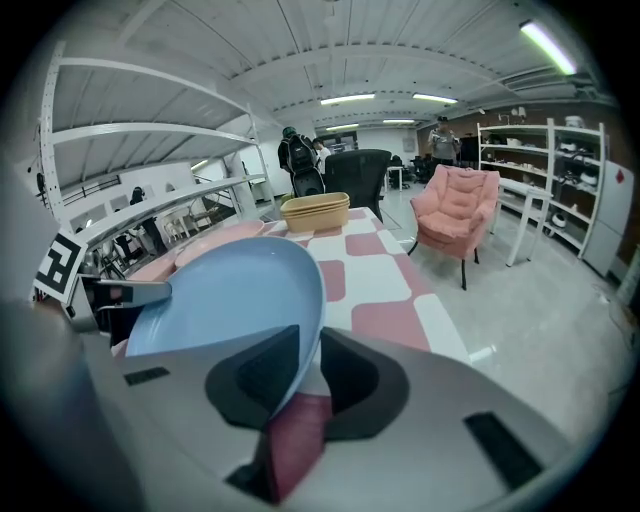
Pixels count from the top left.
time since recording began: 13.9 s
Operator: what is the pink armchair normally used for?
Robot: it's normally used for sitting and relaxing.
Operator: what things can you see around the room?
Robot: there's a table with plates and tan containers, a couple of chairs, white shelves and some people.
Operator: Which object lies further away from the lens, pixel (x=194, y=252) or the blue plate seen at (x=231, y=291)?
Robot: pixel (x=194, y=252)
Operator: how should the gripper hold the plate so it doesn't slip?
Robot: firmly by the rim, keeping it steady
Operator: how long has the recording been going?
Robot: it's been going for 13.9 seconds.
